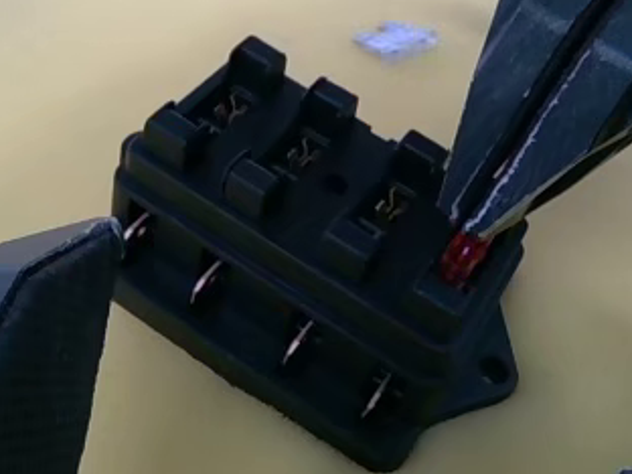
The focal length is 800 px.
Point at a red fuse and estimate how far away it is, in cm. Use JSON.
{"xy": [460, 256], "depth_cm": 12.0}
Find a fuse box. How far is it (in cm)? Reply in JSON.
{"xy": [304, 276], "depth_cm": 12.7}
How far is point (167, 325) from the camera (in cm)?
14.3
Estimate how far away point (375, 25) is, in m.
0.25
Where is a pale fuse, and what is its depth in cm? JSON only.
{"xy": [393, 41], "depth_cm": 23.8}
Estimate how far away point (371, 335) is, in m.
0.12
